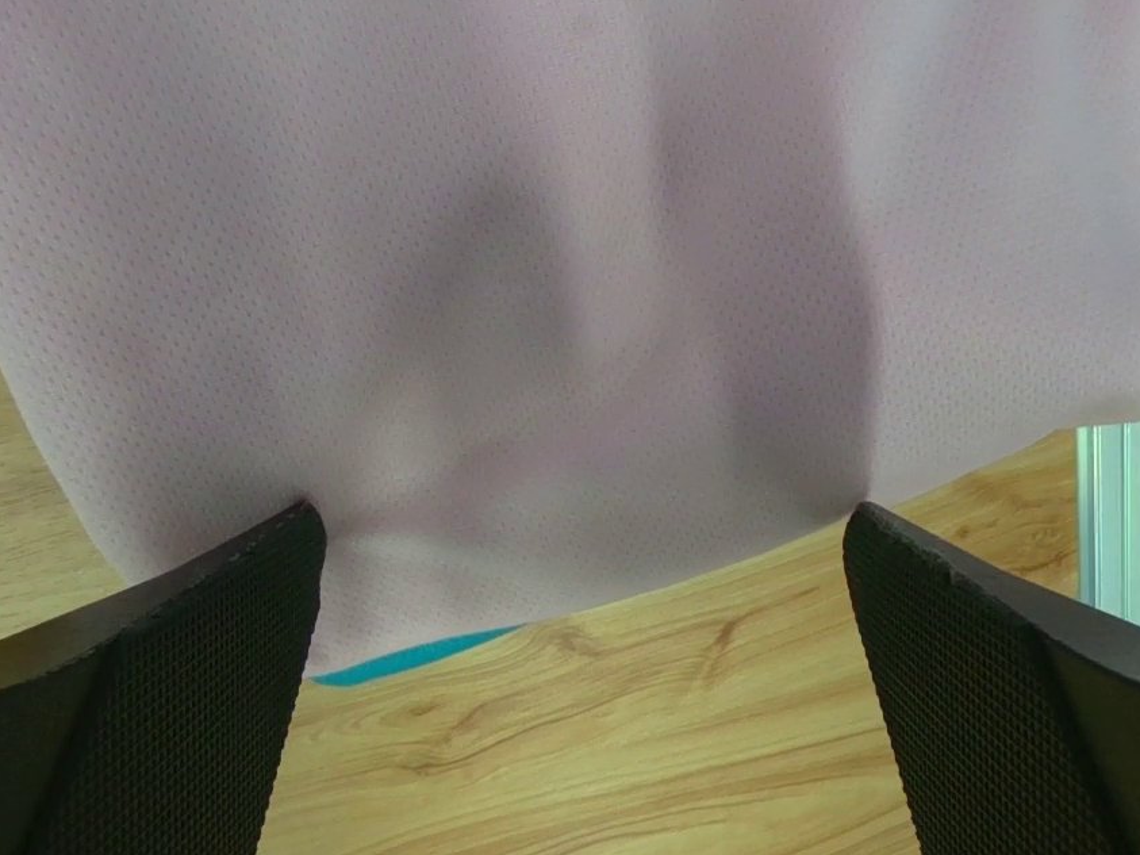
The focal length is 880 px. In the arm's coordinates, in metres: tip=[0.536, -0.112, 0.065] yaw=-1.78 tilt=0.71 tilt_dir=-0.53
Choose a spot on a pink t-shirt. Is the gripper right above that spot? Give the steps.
Pink t-shirt: pixel (591, 232)
Going straight down, the gripper lands at: (572, 491)
Gap right in the image ≈ 0.005 m
Gap up in the image ≈ 0.046 m
Image right, in the arm's axes = (cos(yaw), sin(yaw)) = (cos(-1.78), sin(-1.78)) = (-0.208, -0.978)
Image up, in the arm's axes = (-sin(yaw), cos(yaw)) = (0.978, -0.208)
Move = gap right × image right + gap up × image up = 0.005 × (-0.208, -0.978) + 0.046 × (0.978, -0.208) = (0.044, -0.014) m
New position = tip + move = (0.536, -0.112) + (0.044, -0.014) = (0.580, -0.126) m
Distance to move = √(0.044² + (-0.014)²) = 0.046 m
Lined up (within 0.02 m)? 0.046 ≥ 0.02, so no
